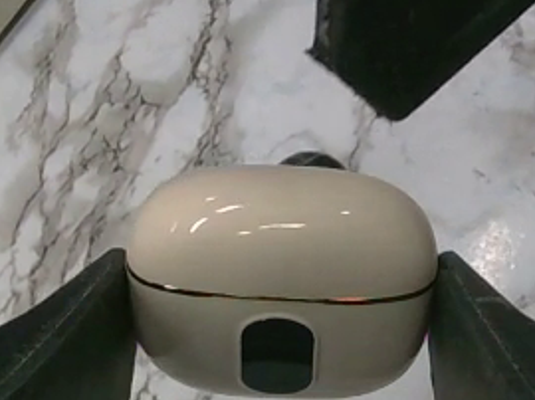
Would the glossy cream oval charging case go between two walls 0.078 meters apart?
Answer: yep
Estimate the distance between the camera and the glossy cream oval charging case. [metres]
Answer: approx. 0.123 meters
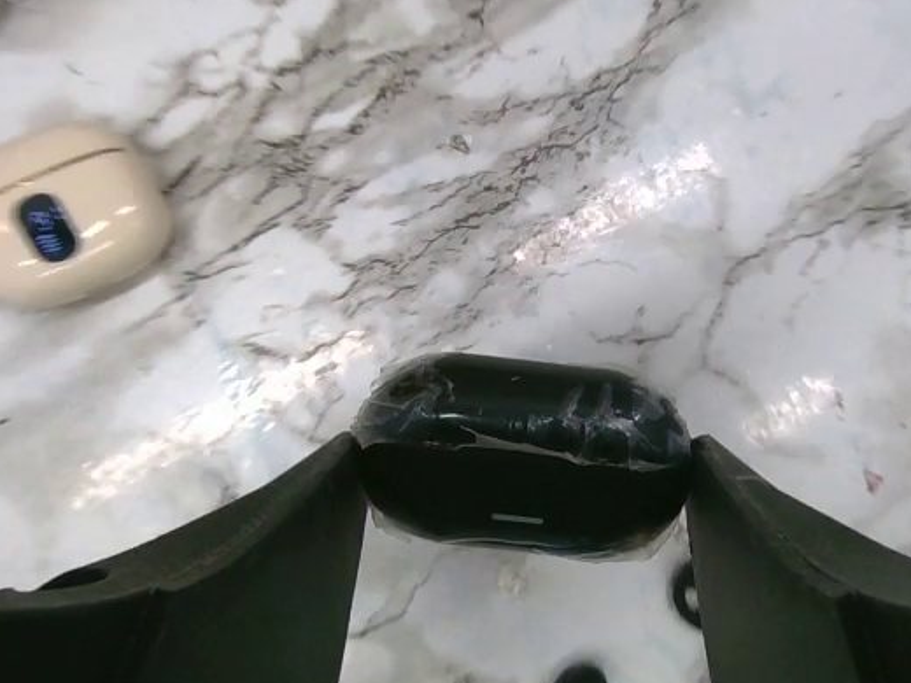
Would the charging case go between two walls 0.09 meters apart?
Answer: yep
Estimate the distance between the camera and the charging case. [metres]
Answer: approx. 0.127 meters
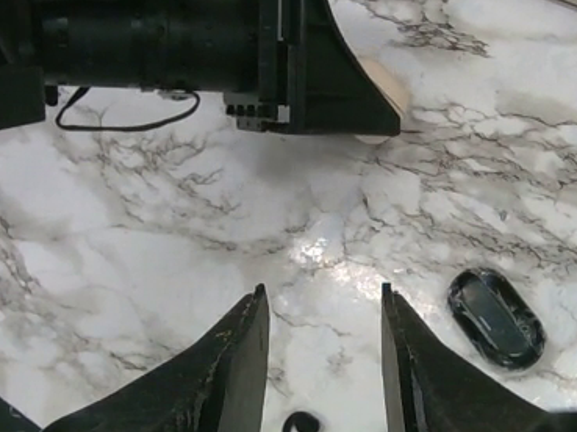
Would the black oval pod go between two walls 0.06 meters apart?
Answer: yep
Estimate the distance between the camera and the black oval pod. [metres]
Answer: approx. 0.356 meters
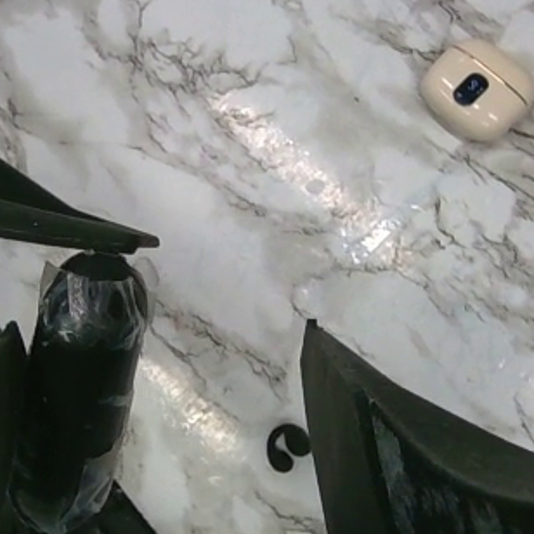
Would the case go between two walls 0.12 meters apart?
Answer: yep
Estimate the distance between the camera and the case. [metres]
Answer: approx. 0.353 meters
